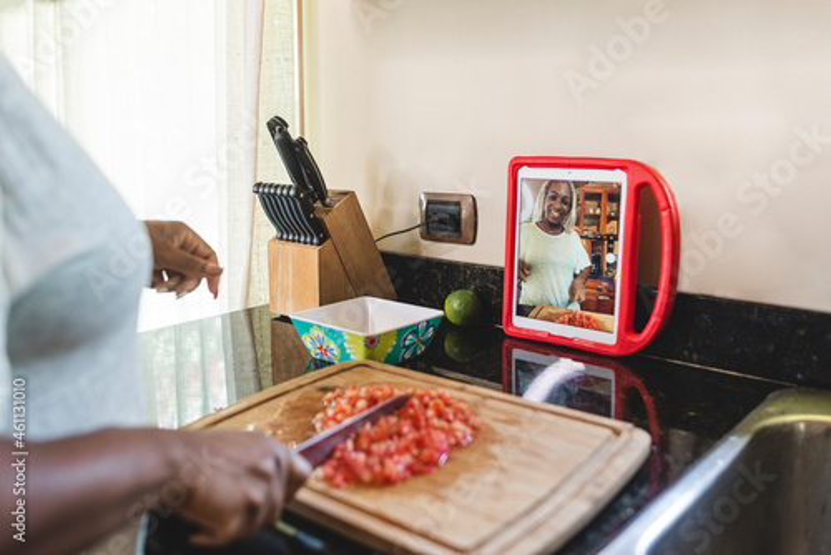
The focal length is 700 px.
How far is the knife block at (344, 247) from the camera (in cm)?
133.6
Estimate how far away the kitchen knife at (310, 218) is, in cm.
128.4
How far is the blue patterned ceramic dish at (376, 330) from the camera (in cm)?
111.2
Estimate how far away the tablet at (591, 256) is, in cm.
114.8
